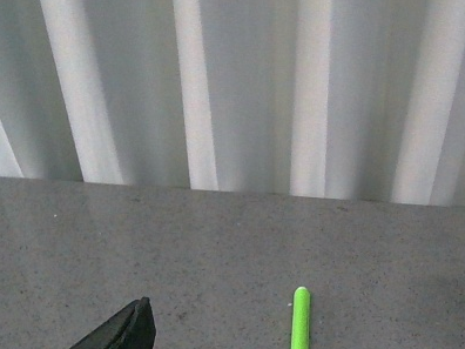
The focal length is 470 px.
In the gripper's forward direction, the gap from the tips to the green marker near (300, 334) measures 9.6 in.
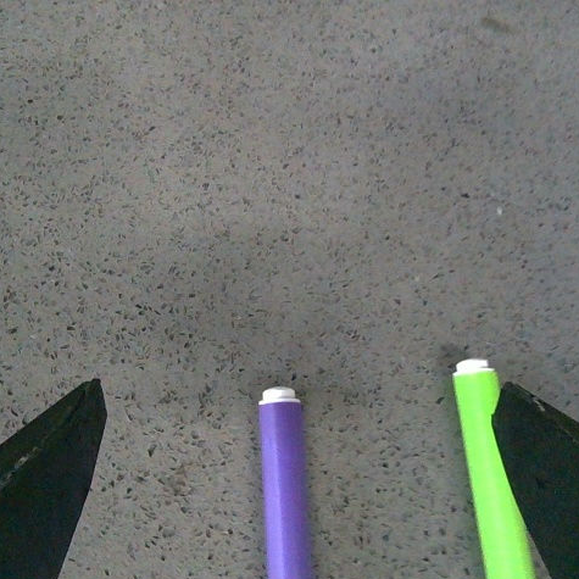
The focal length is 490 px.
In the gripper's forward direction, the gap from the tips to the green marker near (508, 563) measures 0.7 in.
